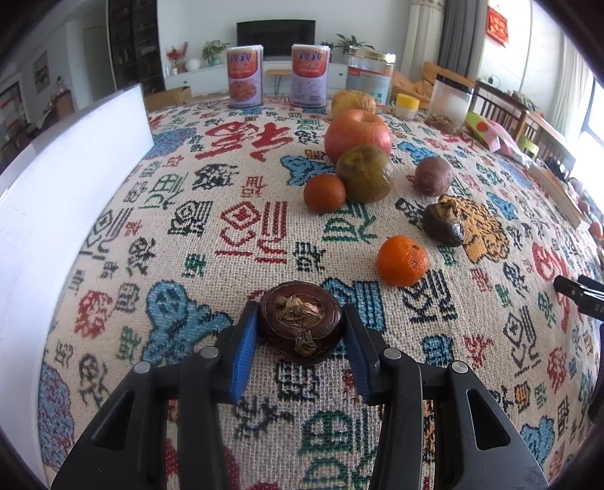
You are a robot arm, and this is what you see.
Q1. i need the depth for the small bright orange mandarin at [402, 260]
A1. 127 millimetres

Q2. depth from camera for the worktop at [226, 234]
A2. 165 millimetres

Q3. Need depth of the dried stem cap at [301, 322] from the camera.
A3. 98 millimetres

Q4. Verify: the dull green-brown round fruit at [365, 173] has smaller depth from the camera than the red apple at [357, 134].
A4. yes

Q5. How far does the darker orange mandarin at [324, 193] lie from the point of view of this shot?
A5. 165 millimetres

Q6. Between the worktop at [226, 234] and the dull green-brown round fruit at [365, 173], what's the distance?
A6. 112 millimetres

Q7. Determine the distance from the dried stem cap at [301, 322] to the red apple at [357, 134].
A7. 173 millimetres

